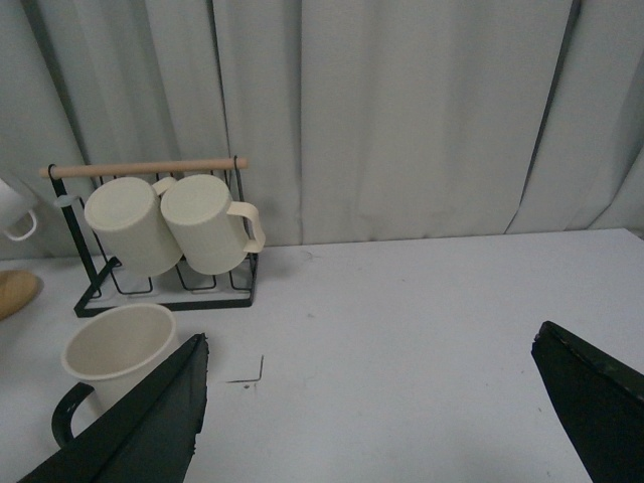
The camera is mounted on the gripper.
Query: Is the cup near 202,215 left or right of the robot hand? Tell me briefly.
Result: Left, as far as I can tell.
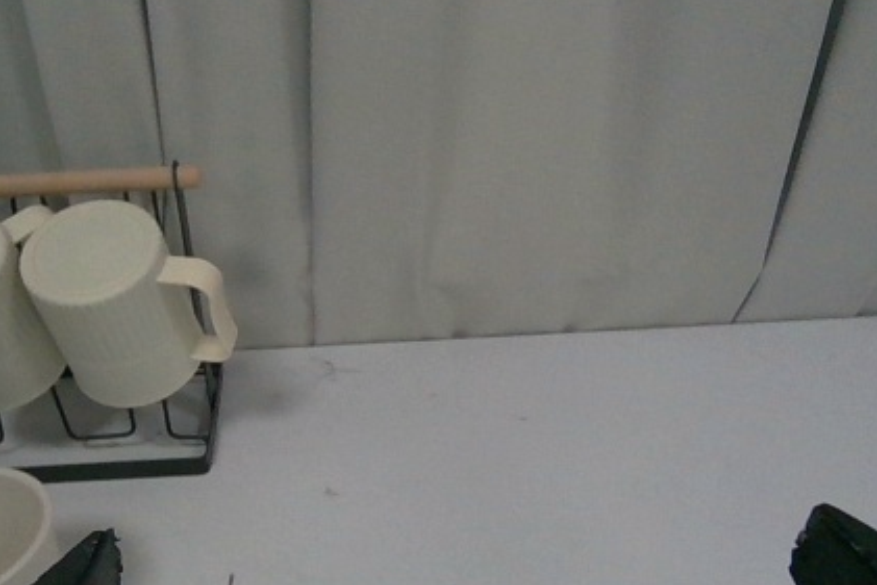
Query: Is the cup near 109,288 left or right of the robot hand? Tell me briefly.
Result: Left, as far as I can tell.
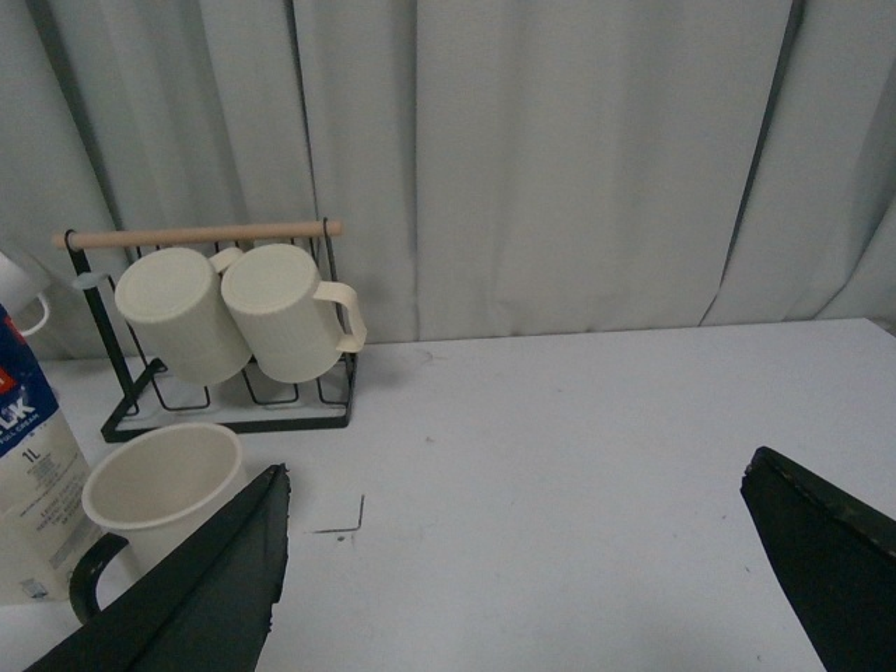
Query: Is the cup near 165,482 left or right of the robot hand? Tell me briefly.
Result: Left, as far as I can tell.
